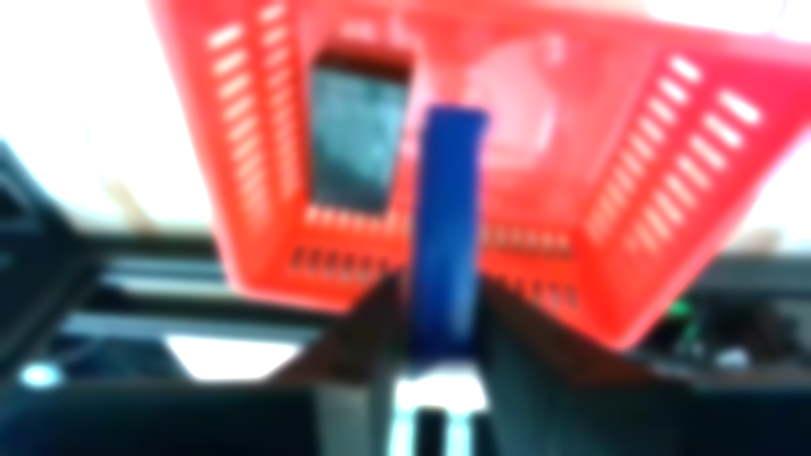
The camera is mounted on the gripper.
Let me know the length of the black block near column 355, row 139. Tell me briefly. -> That's around 0.060m.
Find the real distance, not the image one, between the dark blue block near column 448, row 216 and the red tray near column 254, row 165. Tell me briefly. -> The distance is about 0.083m.
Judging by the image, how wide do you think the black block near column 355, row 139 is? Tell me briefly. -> It's about 0.032m across.
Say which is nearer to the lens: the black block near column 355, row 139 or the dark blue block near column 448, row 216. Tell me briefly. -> I'd say the dark blue block.
